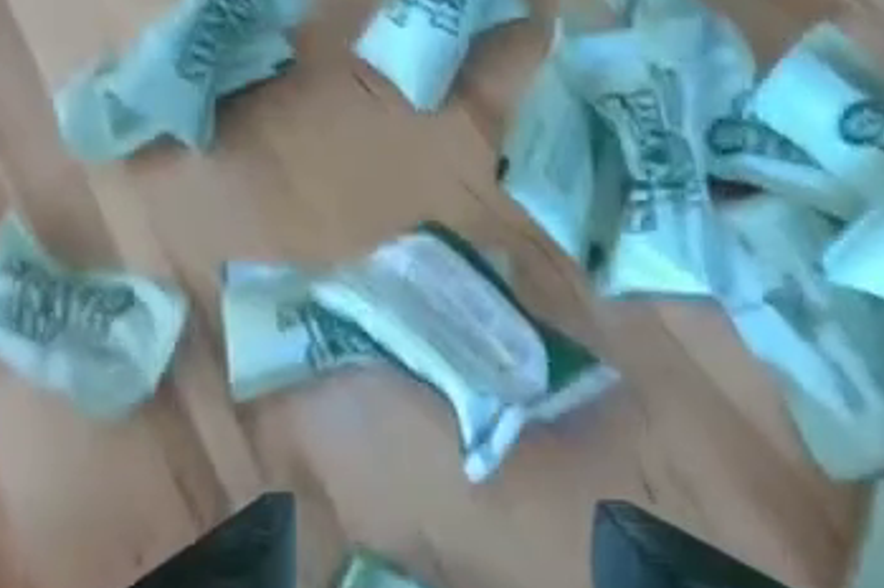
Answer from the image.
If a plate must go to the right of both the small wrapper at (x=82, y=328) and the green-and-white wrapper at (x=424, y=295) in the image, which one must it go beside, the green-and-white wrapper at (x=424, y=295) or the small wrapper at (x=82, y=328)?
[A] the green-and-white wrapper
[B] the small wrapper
A

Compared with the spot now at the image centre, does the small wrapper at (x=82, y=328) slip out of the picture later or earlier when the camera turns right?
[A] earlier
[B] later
A

